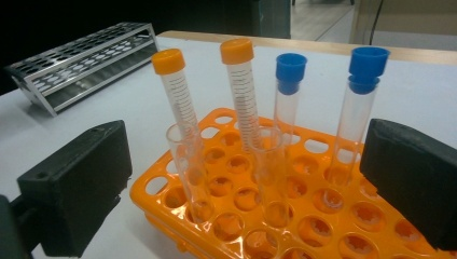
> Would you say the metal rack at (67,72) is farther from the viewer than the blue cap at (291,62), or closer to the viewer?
Farther
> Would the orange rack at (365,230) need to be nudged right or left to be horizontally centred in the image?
Left
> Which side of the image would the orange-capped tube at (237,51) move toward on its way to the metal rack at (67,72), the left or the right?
Left
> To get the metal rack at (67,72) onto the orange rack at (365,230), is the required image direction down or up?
Down
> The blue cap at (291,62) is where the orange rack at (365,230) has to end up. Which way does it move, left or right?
Left
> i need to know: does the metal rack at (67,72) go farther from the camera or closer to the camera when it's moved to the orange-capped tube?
Closer
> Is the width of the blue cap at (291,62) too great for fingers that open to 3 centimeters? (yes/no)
No
